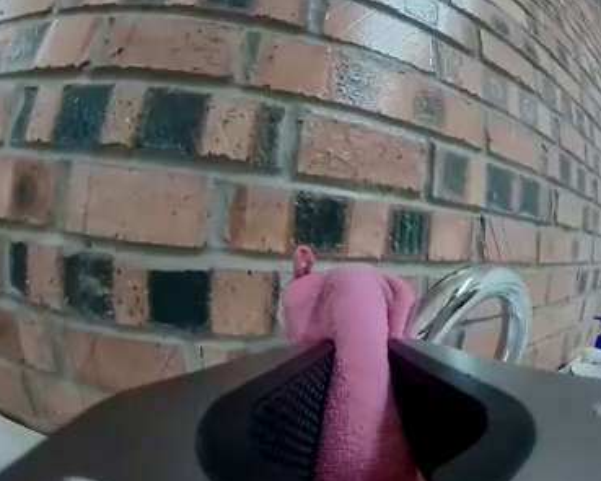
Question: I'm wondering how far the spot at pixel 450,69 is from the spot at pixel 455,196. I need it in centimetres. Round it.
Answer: 14

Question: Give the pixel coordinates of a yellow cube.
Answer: can't see any yellow cube

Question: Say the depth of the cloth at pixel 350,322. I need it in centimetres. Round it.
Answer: 10

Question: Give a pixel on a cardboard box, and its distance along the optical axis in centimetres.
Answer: cardboard box not visible

